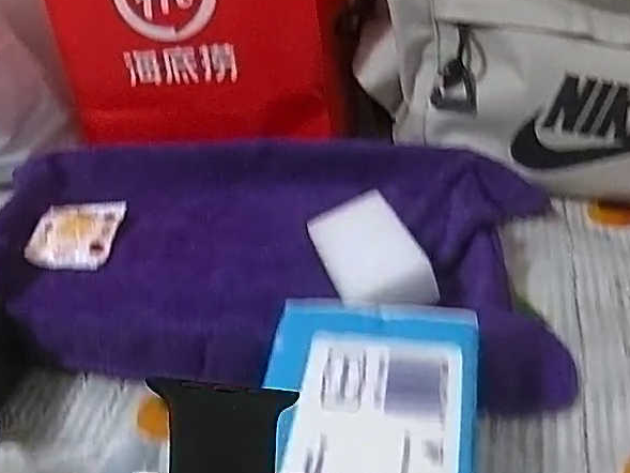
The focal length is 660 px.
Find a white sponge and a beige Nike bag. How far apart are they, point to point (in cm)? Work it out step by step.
White sponge: at (370, 258), depth ≈ 35.0 cm
Beige Nike bag: at (614, 74), depth ≈ 36.4 cm
Difference in the image plane ≈ 22.6 cm
Depth difference = 36.4 − 35.0 = 1.4 cm
Total distance = √(difference in the image plane² + depth difference²) = √(22.6² + 1.4²) = 22.6 cm
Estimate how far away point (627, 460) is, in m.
0.267
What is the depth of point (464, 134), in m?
0.431
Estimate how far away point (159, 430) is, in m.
0.332
